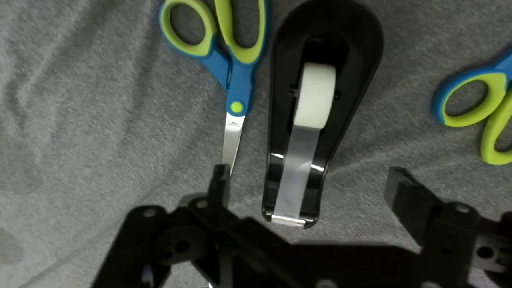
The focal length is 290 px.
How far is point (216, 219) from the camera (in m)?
0.105
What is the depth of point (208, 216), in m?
0.107
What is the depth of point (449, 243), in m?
0.089
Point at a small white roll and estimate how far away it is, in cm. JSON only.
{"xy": [319, 73], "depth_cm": 18.1}
